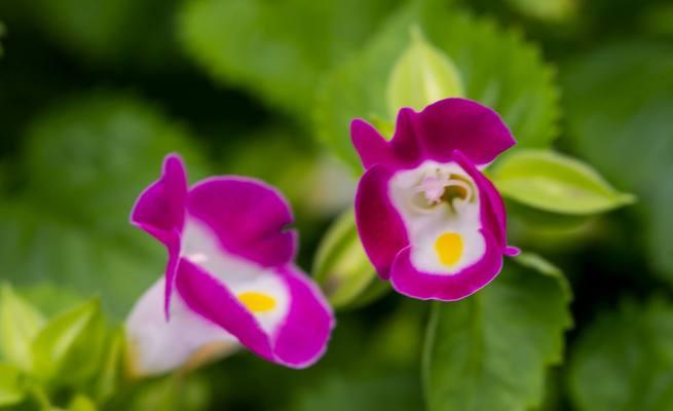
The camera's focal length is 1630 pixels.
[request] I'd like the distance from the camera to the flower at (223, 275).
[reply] Estimated at 21.6 cm.
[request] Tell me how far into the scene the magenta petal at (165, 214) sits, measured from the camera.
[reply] Approximately 20.5 cm.
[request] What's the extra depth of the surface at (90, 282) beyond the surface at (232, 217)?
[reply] Close to 6.3 cm.
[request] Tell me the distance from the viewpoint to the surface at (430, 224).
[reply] Somewhere near 20.7 cm.
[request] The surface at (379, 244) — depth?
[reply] Roughly 19.9 cm.
